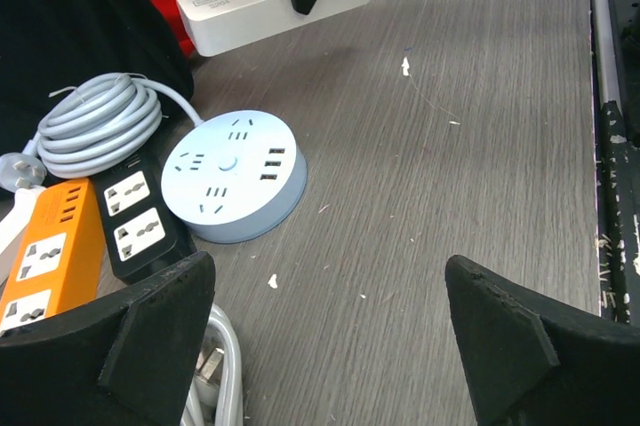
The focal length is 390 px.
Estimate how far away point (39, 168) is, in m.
0.35
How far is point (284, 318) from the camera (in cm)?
24.2
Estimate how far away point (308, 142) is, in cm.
32.8
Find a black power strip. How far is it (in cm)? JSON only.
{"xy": [149, 241], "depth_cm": 26.3}
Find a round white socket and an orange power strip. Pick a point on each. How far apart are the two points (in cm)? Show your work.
Round white socket: at (236, 172), depth: about 28.2 cm
Orange power strip: at (52, 281), depth: about 26.4 cm
Offset across the image: about 14.6 cm
Depth offset = 28.2 - 26.4 = 1.8 cm
Distance = sqrt(offset across the image^2 + depth offset^2) = sqrt(14.6^2 + 1.8^2) = 14.7 cm
